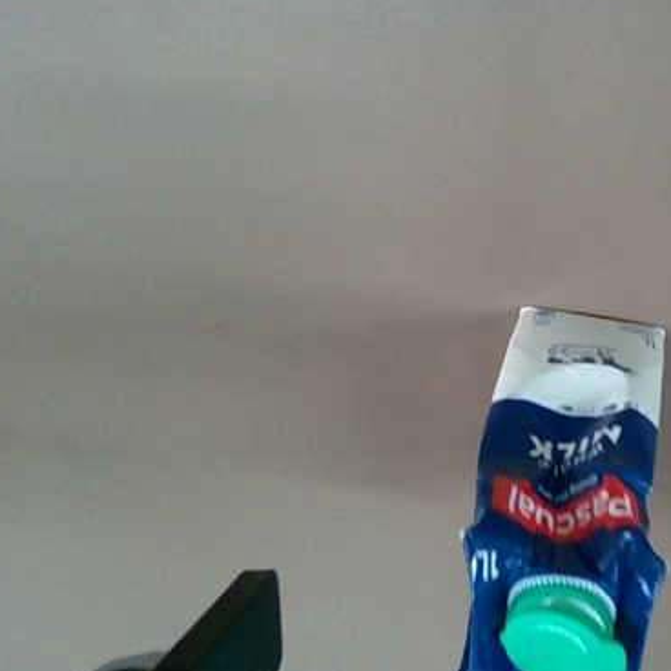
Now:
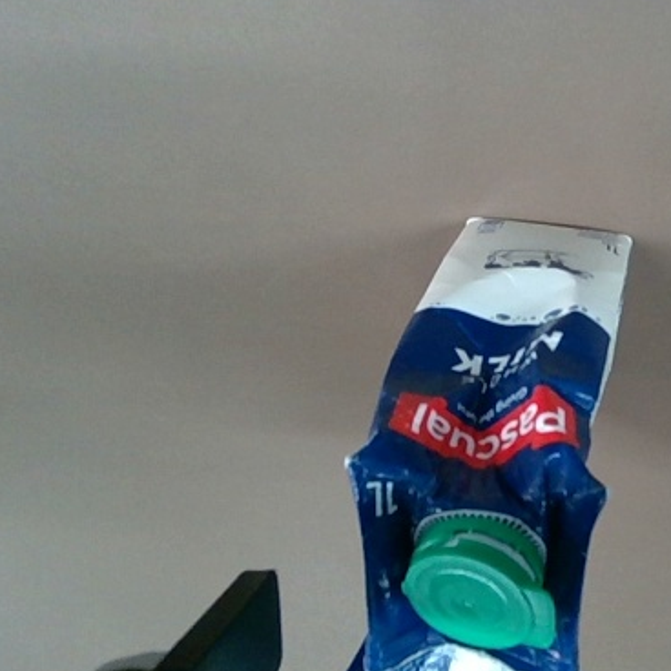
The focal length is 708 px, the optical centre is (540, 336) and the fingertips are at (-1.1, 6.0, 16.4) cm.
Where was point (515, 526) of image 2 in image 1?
[592, 590]
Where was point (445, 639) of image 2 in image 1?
out of view
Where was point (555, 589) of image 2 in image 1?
[624, 644]
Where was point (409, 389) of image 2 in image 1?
[499, 472]
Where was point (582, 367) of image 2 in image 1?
[639, 458]
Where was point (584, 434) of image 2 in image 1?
[644, 515]
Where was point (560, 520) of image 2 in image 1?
[627, 586]
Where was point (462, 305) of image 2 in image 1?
[532, 397]
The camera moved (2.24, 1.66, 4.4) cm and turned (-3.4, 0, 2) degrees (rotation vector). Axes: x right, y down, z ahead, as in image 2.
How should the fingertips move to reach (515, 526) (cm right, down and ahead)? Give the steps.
In image 1: (592, 590)
Lens distortion: small
Corrected for the turn = (592, 590) rotated by (3.4, 0, -2) degrees = (599, 542)
Shift in x = 599 − 515 = 84 px
Pixels from centre = 599 − 540 = 59 px
Depth = (focal length × move right − pixels from centre × move ahead) / shift = (708 × 2.24 − 59 × 4.4) / 84 = (1585.92 − 259.6) / 84 = 1326.32 / 84 = 15.8 cm
Right of the camera = (x − centre x) × depth / focal length = (515 − 540) × 15.8 / 708 = -0.6 cm
Down from the camera = (y − centre y) × depth / focal length = (526 − 336) × 15.8 / 708 = 4.2 cm
From the fingertips = (right, down, depth) − fingertips = (-0.6, 4.2, 15.8) − (-1.1, 6.0, 16.4) = (0.5, -1.8, -0.6) cm
Between the fingers? maybe
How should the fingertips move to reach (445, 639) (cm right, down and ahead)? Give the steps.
In image 1: out of view, so can't triangulate
Depth by eye ≈ 16.3 cm
Right of the camera = (x − centre x) × depth / focal length = (445 − 540) × 16.3 / 708 = -2.2 cm
Down from the camera = (y − centre y) × depth / focal length = (639 − 336) × 16.3 / 708 = 7.0 cm
From the fingertips = (right, down, depth) − fingertips = (-2.2, 7.0, 16.3) − (-1.1, 6.0, 16.4) = (-1.1, 1.0, -0.1) cm
Between the fingers? maybe
